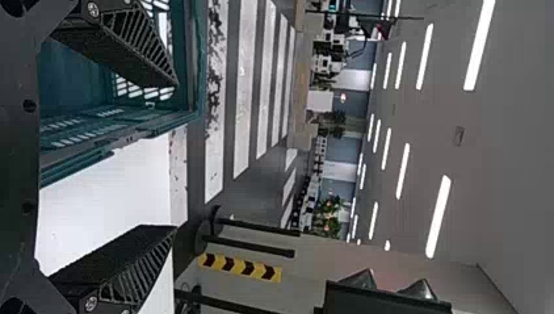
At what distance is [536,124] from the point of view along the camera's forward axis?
2319mm

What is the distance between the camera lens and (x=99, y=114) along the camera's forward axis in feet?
1.255

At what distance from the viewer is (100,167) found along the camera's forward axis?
0.453m

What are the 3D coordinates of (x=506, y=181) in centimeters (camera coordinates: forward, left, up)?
(259.6, -211.1, -23.1)

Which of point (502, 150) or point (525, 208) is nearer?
point (525, 208)

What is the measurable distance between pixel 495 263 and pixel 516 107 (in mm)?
1453

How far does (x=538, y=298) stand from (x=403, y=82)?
20.150 feet

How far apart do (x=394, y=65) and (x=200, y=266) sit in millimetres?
8512

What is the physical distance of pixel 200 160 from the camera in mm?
2465

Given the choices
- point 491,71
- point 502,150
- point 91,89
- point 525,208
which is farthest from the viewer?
point 491,71

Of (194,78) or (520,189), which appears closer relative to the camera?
(194,78)

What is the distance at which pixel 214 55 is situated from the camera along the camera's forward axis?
2.456 meters

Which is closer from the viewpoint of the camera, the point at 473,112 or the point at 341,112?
the point at 473,112

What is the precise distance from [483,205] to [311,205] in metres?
7.550

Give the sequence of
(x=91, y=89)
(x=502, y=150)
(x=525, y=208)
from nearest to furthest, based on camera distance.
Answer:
1. (x=91, y=89)
2. (x=525, y=208)
3. (x=502, y=150)

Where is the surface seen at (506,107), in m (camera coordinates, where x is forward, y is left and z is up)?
(2.746, -2.234, 0.487)

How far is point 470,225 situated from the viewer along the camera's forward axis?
10.169 ft

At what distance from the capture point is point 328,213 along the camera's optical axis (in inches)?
426.38

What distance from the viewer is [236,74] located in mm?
3011

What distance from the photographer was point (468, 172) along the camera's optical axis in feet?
10.900

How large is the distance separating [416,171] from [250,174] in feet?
10.577

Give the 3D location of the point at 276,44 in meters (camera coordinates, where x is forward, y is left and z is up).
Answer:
(4.497, 0.010, 1.791)

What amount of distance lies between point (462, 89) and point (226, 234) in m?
3.552
